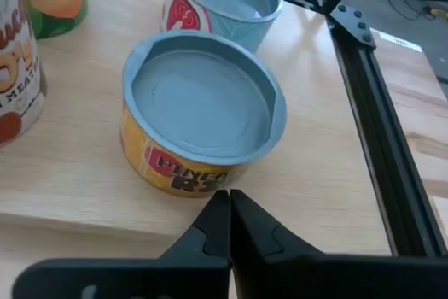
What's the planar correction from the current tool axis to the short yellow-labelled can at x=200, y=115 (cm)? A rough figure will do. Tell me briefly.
You'd move 1 cm left and 3 cm up.
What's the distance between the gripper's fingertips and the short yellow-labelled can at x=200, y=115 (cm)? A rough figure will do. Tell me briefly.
approx 4 cm
